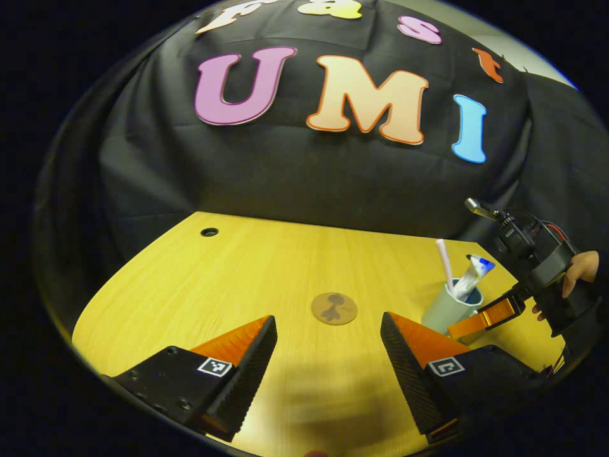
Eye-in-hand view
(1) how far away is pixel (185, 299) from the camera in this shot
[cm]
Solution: 31.0 cm.
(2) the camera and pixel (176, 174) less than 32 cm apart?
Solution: No.
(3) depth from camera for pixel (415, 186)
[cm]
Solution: 57.0 cm.
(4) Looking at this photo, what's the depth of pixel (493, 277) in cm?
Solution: 42.6 cm.
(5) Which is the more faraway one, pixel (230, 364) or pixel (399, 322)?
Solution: Pixel (399, 322).
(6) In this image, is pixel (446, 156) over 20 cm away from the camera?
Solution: Yes.
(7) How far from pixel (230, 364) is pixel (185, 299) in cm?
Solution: 31.3 cm.
